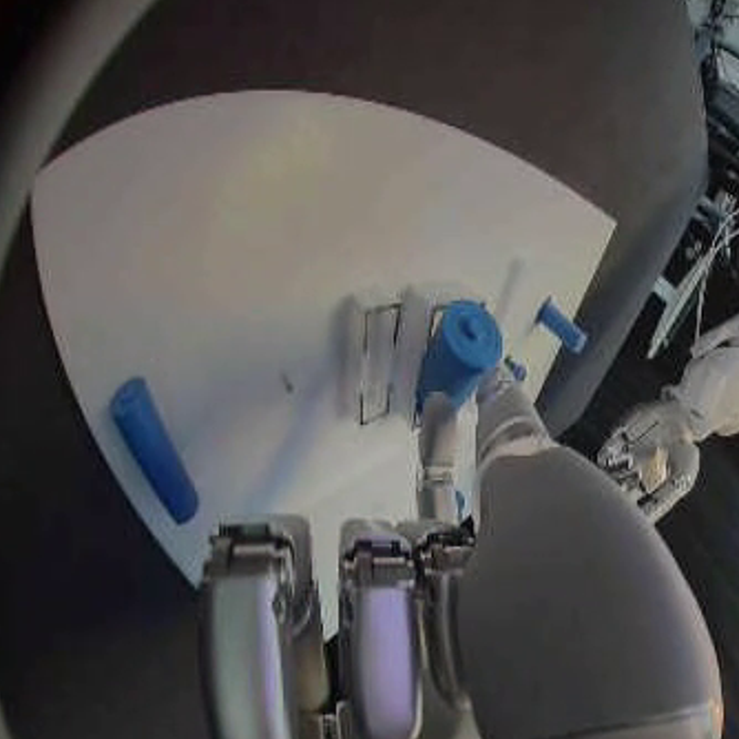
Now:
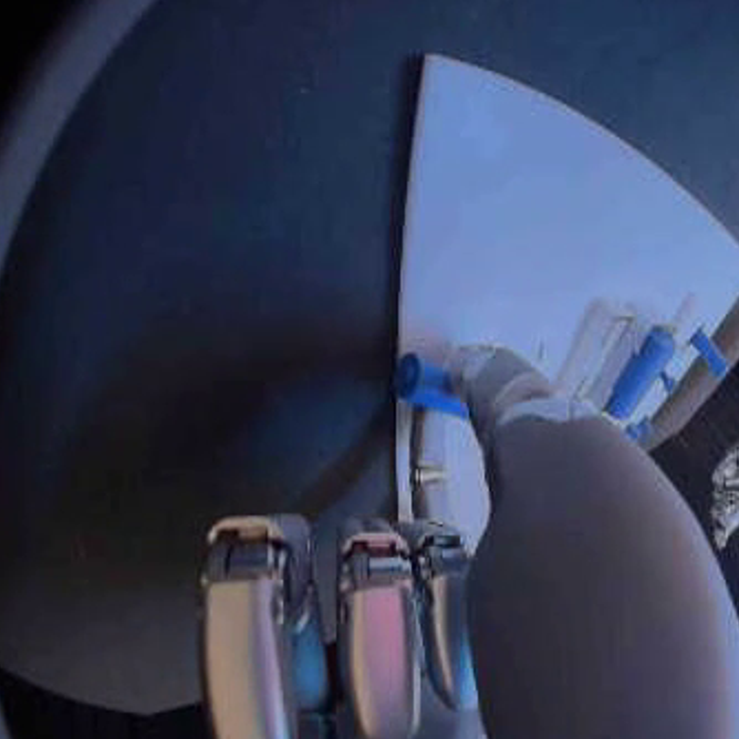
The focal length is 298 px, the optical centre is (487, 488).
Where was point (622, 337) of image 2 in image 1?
[397, 327]
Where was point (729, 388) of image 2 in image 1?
[622, 366]
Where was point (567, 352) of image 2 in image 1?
[331, 369]
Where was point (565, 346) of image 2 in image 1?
[322, 362]
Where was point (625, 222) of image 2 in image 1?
[347, 184]
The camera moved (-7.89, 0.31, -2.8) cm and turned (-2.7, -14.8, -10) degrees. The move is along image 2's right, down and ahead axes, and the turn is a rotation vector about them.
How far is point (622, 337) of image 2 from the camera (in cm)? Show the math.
In image 1: (397, 327)
Lens distortion: too large to triangulate
Estimated depth ≈ 16.2 cm
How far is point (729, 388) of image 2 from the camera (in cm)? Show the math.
In image 1: (622, 366)
Lens distortion: too large to triangulate
Estimated depth ≈ 153.1 cm
